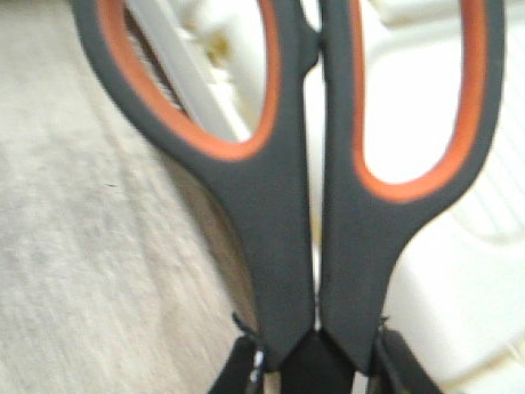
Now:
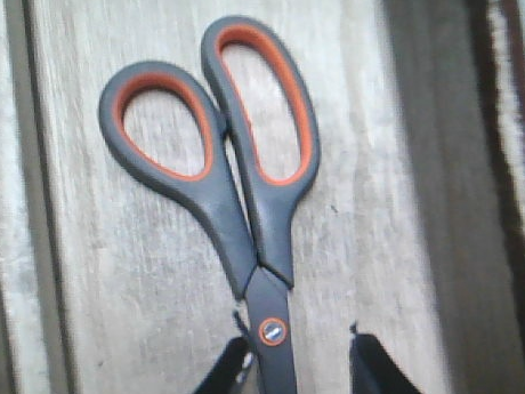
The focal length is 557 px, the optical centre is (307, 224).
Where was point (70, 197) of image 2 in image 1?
out of view
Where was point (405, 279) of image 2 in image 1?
[180, 238]
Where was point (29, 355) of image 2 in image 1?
out of view
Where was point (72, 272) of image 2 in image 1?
out of view
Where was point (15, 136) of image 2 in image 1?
out of view
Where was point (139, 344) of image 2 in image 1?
out of view
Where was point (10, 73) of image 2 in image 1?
out of view
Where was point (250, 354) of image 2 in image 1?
on the gripper
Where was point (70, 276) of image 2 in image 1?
out of view
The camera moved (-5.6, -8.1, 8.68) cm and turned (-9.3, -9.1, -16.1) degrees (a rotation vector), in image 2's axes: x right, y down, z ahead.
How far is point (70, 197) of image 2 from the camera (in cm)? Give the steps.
Same point in image 1: out of view, so can't triangulate
Depth ≈ 20.3 cm
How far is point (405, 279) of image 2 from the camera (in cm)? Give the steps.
Same point in image 1: (180, 238)
Lens distortion: small
Without the rotation = (180, 238) rotated by (9.3, 9.1, 16.1) degrees = (282, 125)
Disparity in y = 125 - 279 = -154 px
Pixels from centre = 125 - 224 = -99 px
Depth = (focal length · move down - pixels from centre · move ahead) / disparity = (557 · (-8.1) - (-99) · 8.68) / (-154) = (-4511.7 - (-859.32)) / (-154) = -3652.38 / (-154) = 23.7 cm
